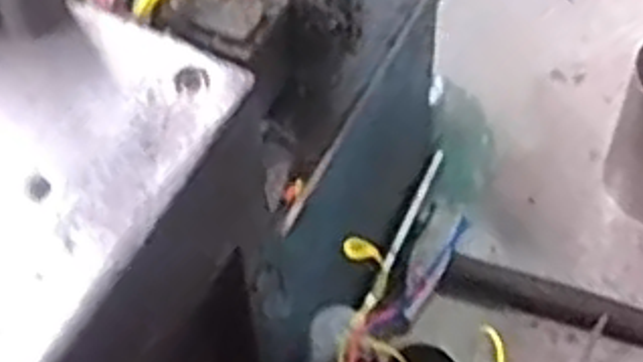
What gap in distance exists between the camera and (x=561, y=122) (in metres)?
1.16

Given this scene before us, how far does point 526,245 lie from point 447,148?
0.411 feet

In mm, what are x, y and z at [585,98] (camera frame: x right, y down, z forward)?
(276, -87, 1192)

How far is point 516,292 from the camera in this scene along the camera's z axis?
40.63 inches

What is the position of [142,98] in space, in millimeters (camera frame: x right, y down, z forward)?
(-99, -46, 631)

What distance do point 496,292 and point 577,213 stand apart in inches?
5.06

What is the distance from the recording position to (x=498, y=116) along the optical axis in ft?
3.78

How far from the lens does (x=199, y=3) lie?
0.78 m

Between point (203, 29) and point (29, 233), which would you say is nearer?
point (29, 233)

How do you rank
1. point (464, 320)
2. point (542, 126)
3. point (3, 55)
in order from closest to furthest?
point (3, 55) < point (464, 320) < point (542, 126)

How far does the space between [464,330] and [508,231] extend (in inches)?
4.66

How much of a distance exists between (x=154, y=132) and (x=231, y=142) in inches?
3.43

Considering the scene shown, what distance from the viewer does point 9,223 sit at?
1.927ft

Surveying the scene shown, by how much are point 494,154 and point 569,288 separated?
0.554 ft

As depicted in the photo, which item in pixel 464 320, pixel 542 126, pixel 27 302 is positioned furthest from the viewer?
pixel 542 126

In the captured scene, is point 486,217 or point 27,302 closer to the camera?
point 27,302

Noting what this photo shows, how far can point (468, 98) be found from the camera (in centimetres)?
116.0

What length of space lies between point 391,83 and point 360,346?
20.5cm

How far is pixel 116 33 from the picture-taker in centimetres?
65.5

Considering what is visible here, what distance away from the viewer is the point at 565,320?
1025 millimetres

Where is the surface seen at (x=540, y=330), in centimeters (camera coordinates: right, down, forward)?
(19.6, 13.4, 102.8)

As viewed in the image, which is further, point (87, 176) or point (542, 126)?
point (542, 126)

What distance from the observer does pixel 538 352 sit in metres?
1.02
